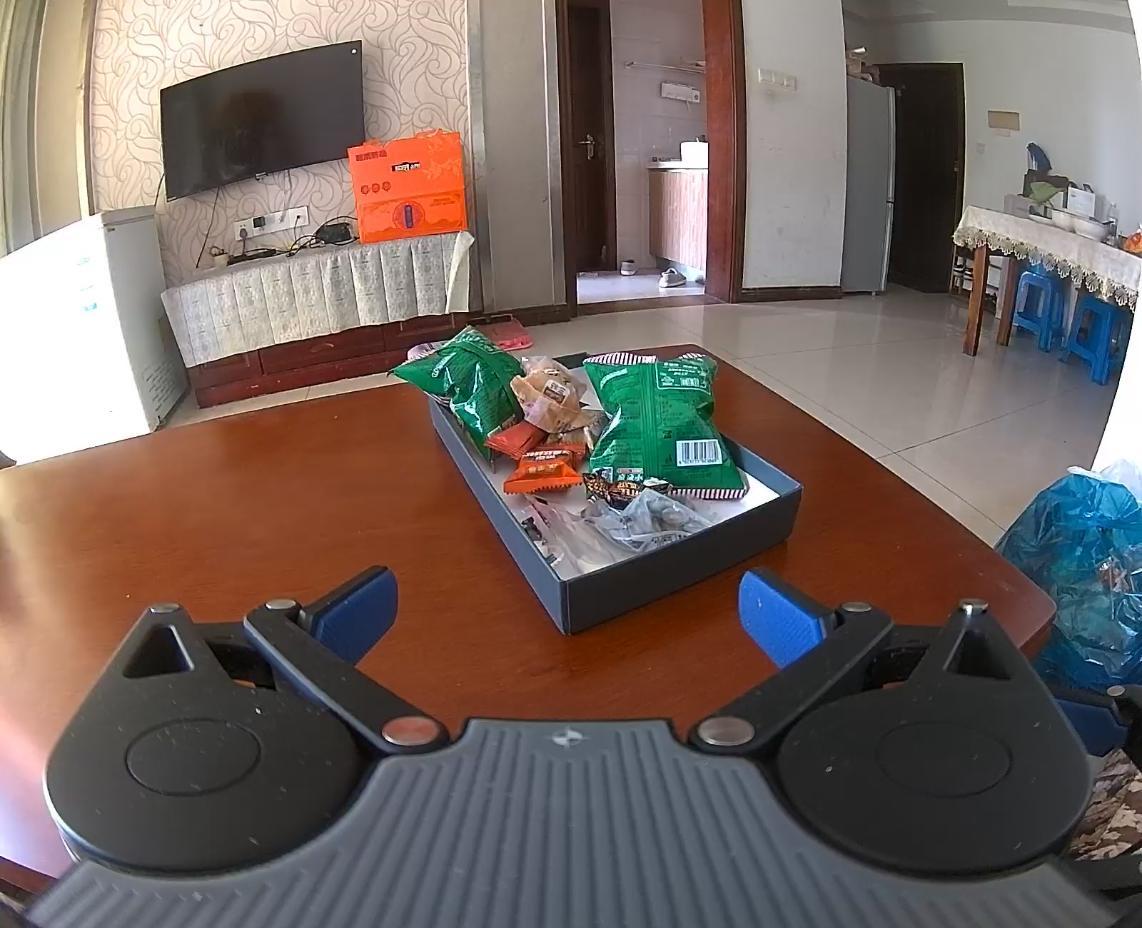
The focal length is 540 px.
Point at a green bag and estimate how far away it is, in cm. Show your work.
Location: (470, 368)
Edges: (449, 406), (502, 349)
Size in pixels = sqrt((502 - 449)**2 + (406 - 349)**2) = 78 px
Real size ~ 6.5 cm
Distance from the camera = focal length * real size / size in pixels = 540 * 6.5 / 78 = 45.0 cm
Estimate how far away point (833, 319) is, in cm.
258.6
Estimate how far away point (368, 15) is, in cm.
157.6
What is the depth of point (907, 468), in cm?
124.8
